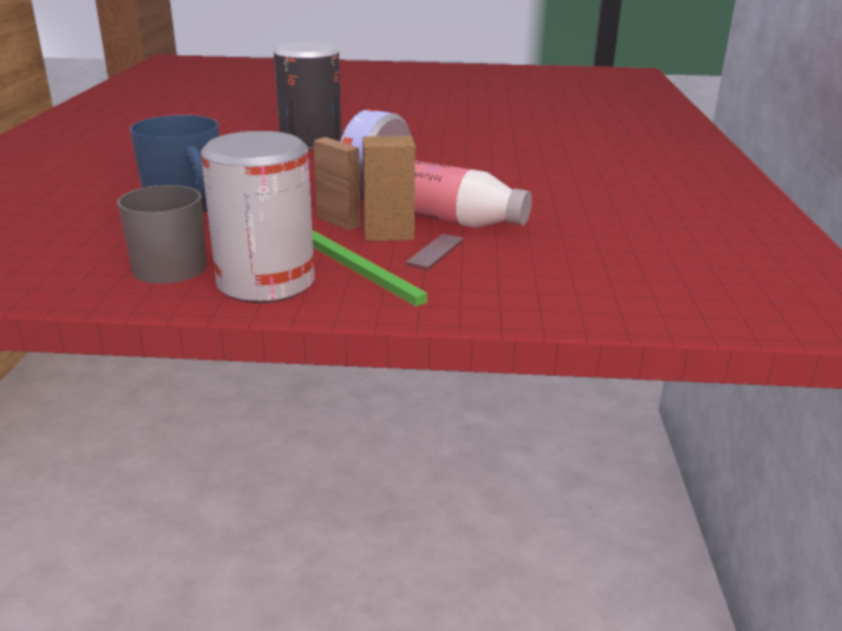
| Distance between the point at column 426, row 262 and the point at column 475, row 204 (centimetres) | 8.3 |
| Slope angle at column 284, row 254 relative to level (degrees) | 90 |
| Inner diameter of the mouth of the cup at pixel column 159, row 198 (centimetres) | 5.8 |
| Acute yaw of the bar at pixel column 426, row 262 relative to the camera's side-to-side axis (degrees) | 63 |
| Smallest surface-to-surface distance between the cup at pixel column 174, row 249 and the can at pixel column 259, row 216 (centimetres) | 1.8 |
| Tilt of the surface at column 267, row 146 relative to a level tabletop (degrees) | 0 |
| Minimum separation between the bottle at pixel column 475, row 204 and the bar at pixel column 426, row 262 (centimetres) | 2.0 |
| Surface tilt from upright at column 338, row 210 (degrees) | 0 |
